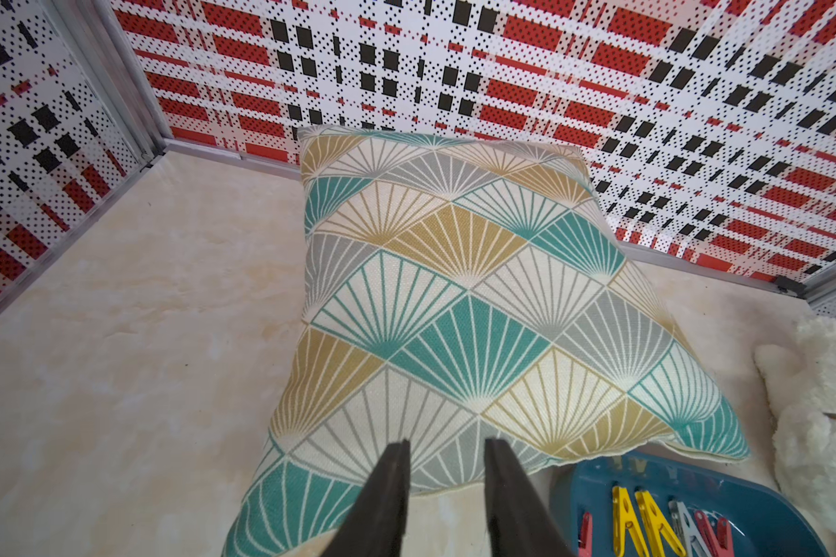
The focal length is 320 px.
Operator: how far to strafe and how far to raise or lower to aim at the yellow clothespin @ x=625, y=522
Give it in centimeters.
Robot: 18.1 cm to the right and 25.7 cm down.
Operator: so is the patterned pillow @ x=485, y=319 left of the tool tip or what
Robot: Nope.
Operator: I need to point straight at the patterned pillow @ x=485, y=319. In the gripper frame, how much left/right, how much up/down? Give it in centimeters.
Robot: 3.1 cm to the right and 4.3 cm down.
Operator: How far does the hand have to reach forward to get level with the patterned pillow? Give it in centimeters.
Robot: 13.3 cm.
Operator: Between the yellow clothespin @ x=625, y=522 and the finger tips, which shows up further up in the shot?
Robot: The finger tips.
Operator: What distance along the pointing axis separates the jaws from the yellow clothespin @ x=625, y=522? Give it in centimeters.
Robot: 11.5 cm.
